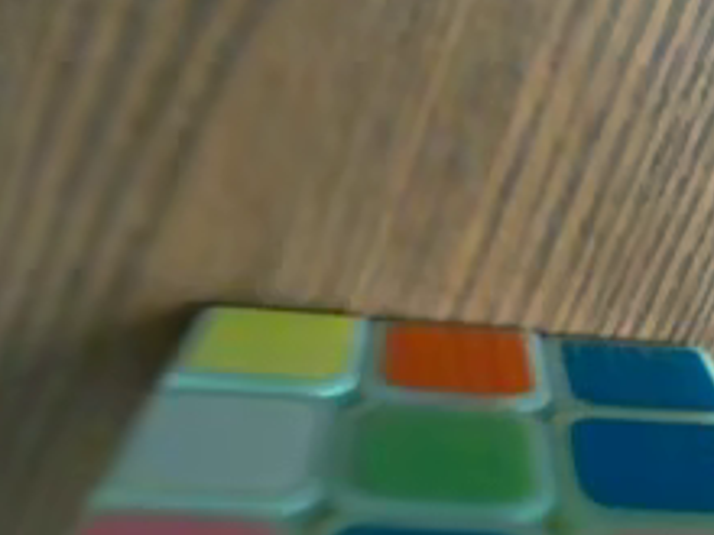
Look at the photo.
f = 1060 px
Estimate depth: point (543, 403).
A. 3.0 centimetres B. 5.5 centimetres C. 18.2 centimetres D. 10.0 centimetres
D.
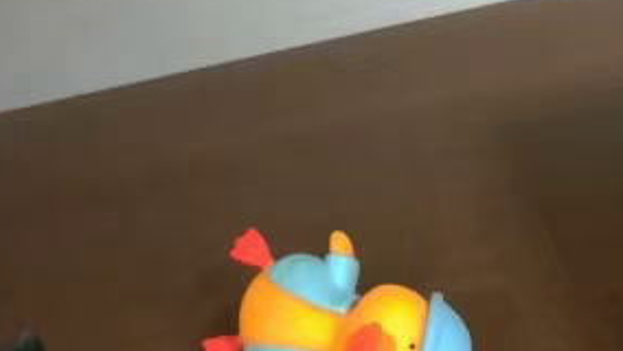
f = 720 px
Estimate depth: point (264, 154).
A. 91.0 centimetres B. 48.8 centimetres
B.
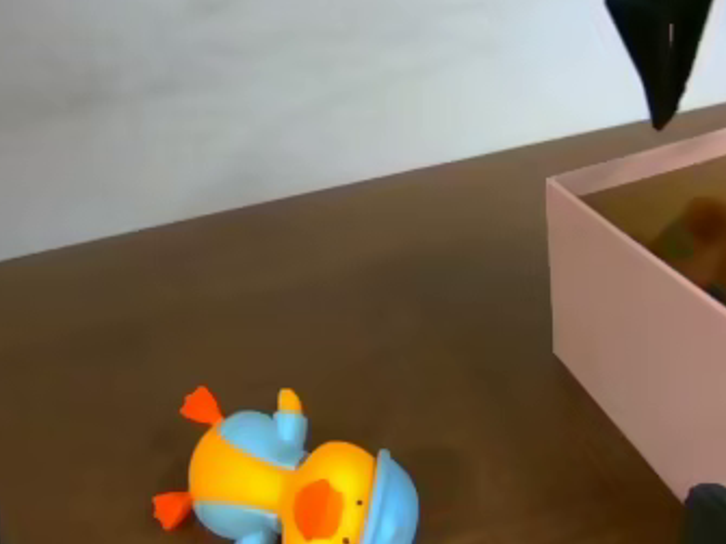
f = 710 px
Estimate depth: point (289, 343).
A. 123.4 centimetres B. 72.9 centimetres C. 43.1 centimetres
C.
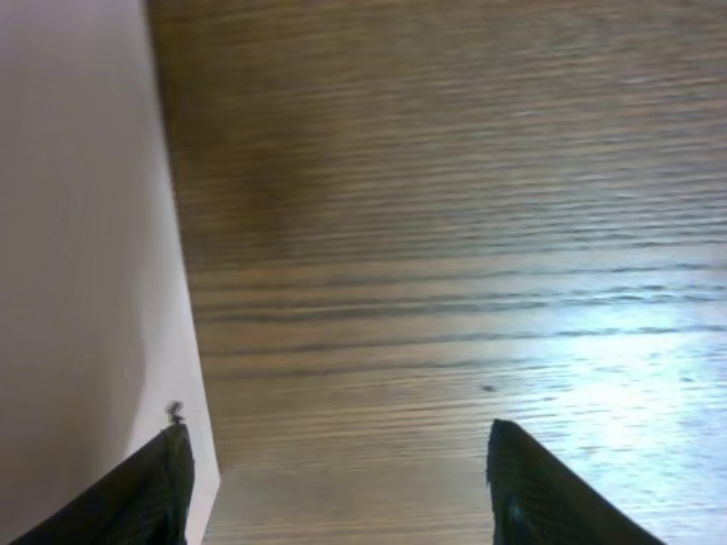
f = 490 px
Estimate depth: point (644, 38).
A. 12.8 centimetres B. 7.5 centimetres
A.
